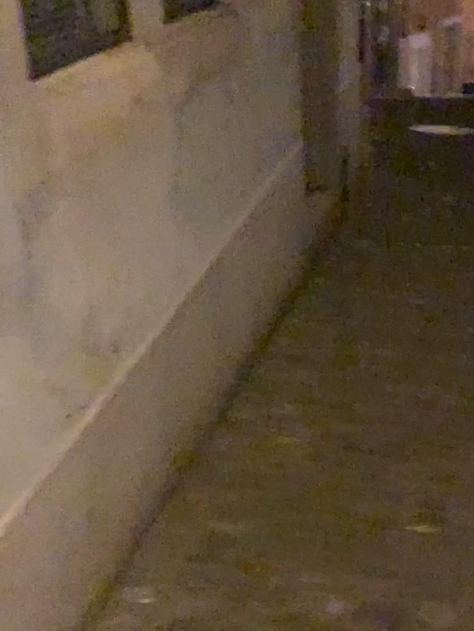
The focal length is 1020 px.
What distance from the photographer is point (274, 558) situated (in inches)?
92.9

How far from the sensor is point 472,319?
404 centimetres

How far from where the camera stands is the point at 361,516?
2.54 metres

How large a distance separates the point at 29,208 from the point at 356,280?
2.93m

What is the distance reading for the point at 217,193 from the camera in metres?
3.12

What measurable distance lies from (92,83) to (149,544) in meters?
1.07

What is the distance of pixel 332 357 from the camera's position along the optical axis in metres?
3.66

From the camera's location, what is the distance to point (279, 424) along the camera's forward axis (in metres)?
3.09

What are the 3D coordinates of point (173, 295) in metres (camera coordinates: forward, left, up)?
(2.69, 0.16, 0.05)

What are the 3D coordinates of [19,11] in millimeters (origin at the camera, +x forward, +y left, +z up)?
(1831, 369, 519)

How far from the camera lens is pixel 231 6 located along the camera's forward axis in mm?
3277

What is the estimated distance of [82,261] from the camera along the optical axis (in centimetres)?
208

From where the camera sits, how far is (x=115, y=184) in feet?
7.42

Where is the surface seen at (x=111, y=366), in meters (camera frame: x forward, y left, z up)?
(2.25, 0.27, -0.11)
